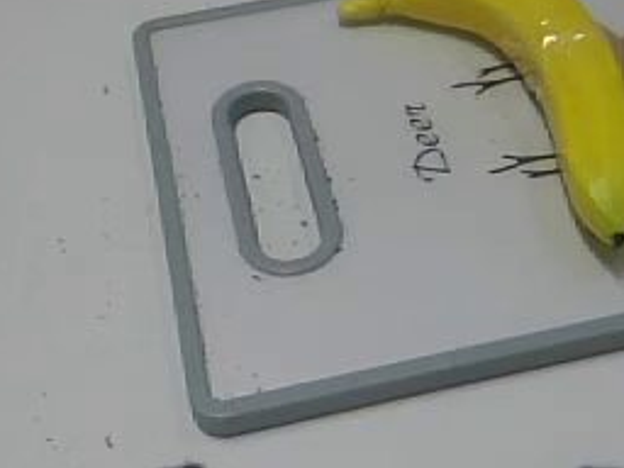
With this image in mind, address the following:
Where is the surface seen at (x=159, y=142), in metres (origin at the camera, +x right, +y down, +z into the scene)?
(-0.062, -0.037, 0.493)

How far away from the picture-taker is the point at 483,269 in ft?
1.425

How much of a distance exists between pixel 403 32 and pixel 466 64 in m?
0.035

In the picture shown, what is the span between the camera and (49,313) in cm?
44.4

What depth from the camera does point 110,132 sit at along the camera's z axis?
0.505 meters

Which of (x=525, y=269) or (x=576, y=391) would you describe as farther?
(x=525, y=269)

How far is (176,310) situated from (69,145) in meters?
0.108

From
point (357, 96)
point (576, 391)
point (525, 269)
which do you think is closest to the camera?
point (576, 391)

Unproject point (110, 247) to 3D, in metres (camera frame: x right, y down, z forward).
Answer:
(-0.077, 0.005, 0.463)

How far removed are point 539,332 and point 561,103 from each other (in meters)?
0.092

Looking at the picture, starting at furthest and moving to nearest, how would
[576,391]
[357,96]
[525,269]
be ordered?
[357,96] > [525,269] > [576,391]

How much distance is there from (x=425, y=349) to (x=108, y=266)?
127 millimetres

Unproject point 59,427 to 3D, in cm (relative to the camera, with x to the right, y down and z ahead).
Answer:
(-8.5, 6.6, 41.0)

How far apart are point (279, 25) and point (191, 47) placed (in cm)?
4.0

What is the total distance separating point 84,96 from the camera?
52.2 cm

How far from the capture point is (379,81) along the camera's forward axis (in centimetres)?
50.6

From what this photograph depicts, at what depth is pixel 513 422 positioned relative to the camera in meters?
0.397

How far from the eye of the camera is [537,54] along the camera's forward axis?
0.470 m

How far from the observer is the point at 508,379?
408 mm

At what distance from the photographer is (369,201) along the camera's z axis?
461mm

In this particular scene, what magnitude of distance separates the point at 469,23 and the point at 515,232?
10.9cm

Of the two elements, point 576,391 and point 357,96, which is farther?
point 357,96
